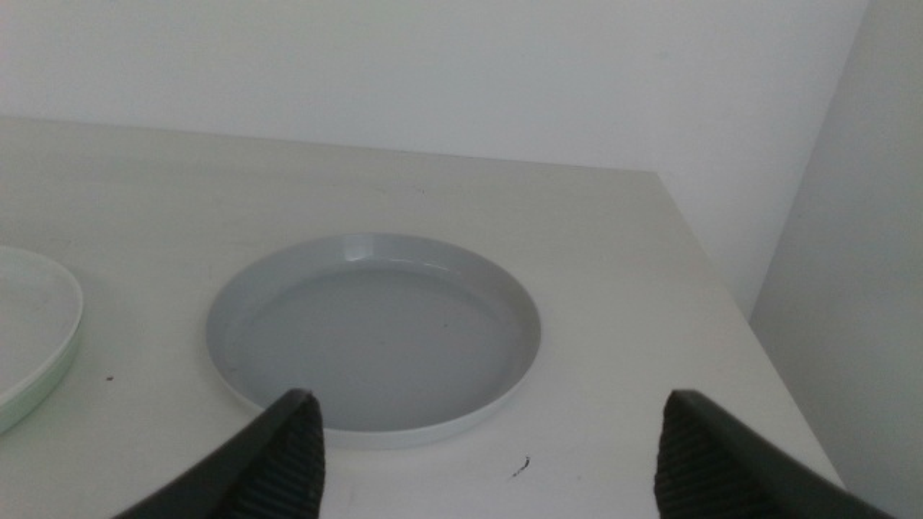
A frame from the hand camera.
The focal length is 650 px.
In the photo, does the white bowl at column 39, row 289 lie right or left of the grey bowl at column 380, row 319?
left

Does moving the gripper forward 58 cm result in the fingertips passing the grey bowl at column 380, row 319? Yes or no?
yes

